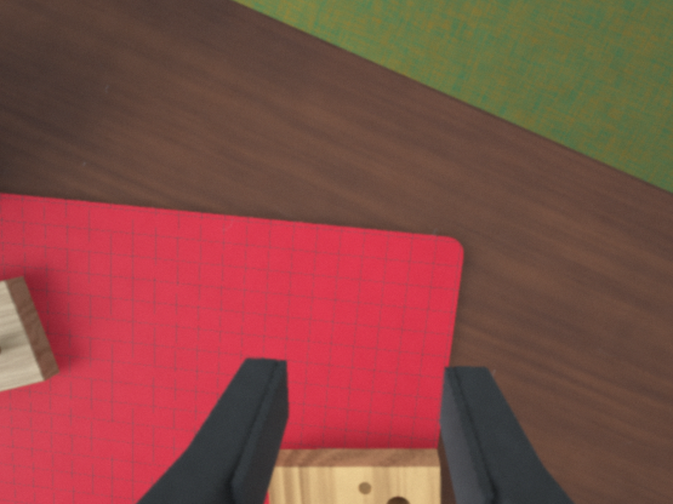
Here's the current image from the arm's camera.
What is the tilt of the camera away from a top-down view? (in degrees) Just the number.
10
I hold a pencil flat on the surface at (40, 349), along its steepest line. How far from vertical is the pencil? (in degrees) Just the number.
1
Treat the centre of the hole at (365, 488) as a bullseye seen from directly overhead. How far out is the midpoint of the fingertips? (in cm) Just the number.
9
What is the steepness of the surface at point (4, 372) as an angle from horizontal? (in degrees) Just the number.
0
